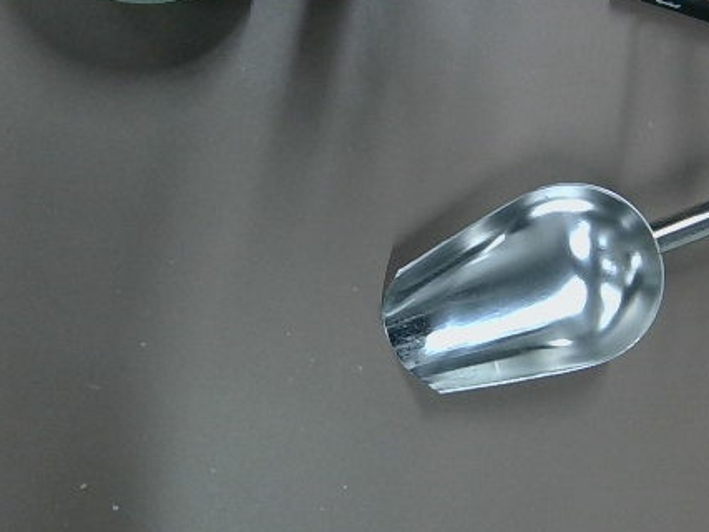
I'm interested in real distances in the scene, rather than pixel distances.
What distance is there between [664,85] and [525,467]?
0.787ft

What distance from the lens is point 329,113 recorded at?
0.422m

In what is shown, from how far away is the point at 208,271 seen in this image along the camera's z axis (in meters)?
0.410

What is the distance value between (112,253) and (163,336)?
0.167ft

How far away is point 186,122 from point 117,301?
3.98 inches

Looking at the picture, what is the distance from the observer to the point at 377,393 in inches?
16.63

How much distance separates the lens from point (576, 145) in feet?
1.453

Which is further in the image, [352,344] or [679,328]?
[679,328]

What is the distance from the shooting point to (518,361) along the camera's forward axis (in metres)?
0.415

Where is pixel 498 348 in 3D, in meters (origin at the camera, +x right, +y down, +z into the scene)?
(0.078, 0.044, 0.415)

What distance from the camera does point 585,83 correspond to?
0.445 metres

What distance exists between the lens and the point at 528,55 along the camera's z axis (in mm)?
440

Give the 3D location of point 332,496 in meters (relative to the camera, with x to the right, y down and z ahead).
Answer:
(-0.011, 0.122, 0.417)

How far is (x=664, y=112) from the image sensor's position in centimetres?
45.2

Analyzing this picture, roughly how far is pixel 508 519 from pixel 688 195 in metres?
0.216

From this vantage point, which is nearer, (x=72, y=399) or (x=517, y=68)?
(x=72, y=399)

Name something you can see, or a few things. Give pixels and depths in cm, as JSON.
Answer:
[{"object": "metal scoop", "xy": [525, 293], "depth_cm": 41.3}]
